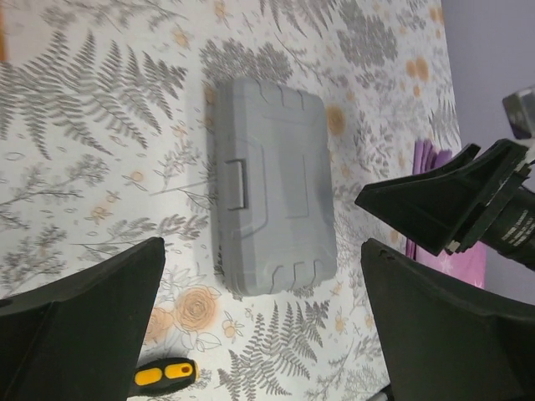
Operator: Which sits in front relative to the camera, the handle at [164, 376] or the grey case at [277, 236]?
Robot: The handle
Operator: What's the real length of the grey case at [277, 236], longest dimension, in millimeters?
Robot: 192 millimeters
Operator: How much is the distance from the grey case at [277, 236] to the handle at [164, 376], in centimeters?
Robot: 14.3 centimeters
